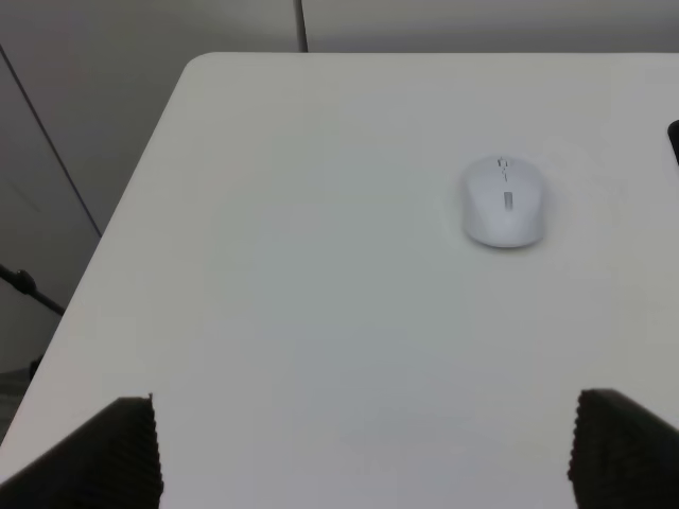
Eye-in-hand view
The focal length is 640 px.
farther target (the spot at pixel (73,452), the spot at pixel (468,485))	the spot at pixel (468,485)
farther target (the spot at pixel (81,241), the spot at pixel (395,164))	the spot at pixel (81,241)
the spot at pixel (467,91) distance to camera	56 centimeters
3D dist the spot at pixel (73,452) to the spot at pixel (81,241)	81 centimeters
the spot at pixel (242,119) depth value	54 centimeters
